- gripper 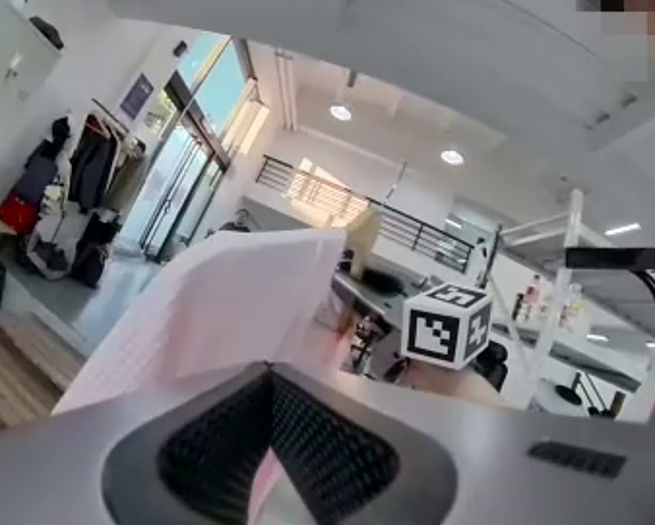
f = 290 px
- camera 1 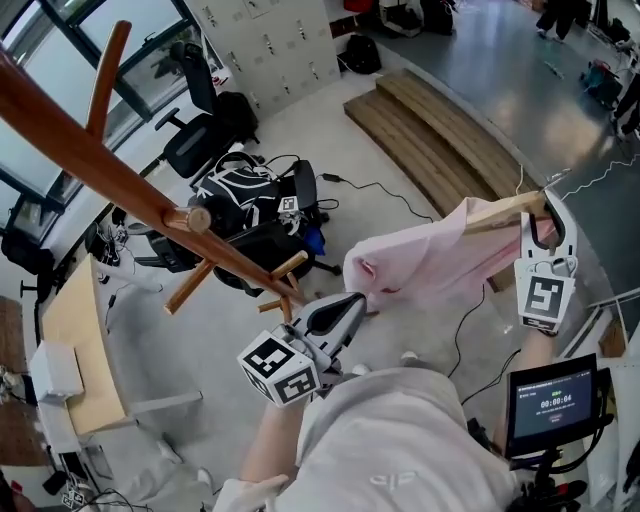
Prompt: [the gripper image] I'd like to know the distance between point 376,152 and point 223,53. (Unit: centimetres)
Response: 370 centimetres

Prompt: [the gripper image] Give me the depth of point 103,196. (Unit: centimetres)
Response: 209 centimetres

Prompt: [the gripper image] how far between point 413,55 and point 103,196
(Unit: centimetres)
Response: 274 centimetres

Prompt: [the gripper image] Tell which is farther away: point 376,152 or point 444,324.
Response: point 376,152

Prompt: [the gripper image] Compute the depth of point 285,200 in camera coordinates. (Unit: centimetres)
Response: 618 centimetres

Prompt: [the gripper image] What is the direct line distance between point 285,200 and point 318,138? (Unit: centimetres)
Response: 160 centimetres

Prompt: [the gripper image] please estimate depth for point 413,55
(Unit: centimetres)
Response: 163 centimetres

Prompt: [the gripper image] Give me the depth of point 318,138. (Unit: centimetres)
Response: 617 centimetres

